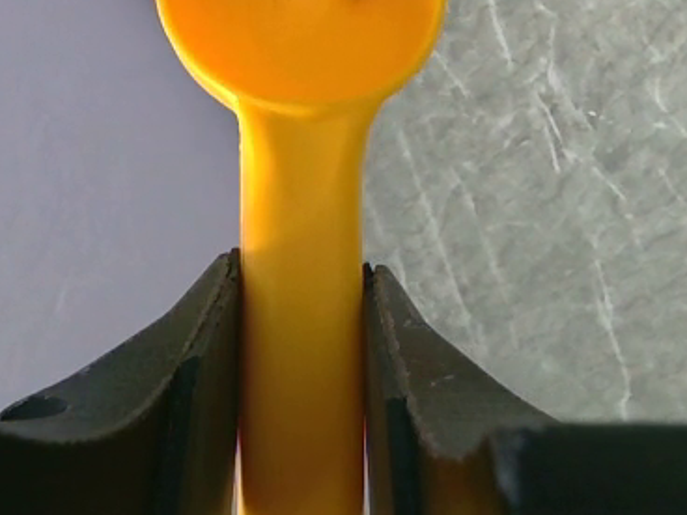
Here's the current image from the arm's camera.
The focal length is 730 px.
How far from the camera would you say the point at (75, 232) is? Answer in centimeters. Roughly 51cm.
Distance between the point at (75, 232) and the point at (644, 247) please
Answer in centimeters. My estimate is 37cm.
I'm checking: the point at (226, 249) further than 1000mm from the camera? No.
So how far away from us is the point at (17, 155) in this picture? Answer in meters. Roughly 0.50m from the viewpoint.
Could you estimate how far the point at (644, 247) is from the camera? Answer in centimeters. 34cm.
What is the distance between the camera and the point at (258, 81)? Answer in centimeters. 12cm, roughly.
